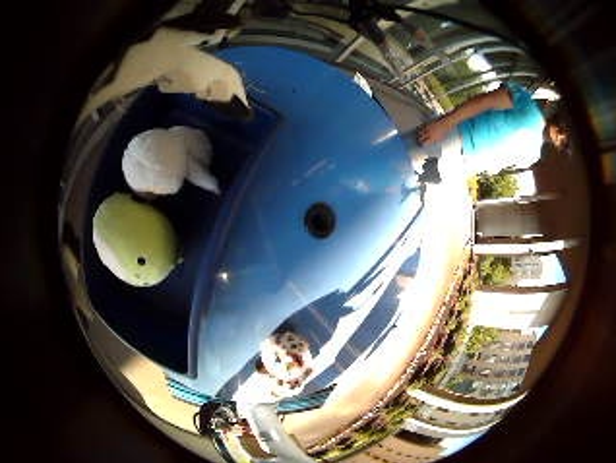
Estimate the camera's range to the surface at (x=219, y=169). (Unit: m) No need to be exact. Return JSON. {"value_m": 0.19}
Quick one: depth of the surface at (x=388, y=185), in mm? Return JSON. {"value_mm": 398}
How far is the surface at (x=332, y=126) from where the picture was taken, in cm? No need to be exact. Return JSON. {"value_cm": 30}
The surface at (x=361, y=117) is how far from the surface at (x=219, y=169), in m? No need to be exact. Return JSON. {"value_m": 0.42}
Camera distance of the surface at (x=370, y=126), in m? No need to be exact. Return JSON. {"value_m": 0.36}
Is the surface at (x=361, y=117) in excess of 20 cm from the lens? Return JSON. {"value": true}
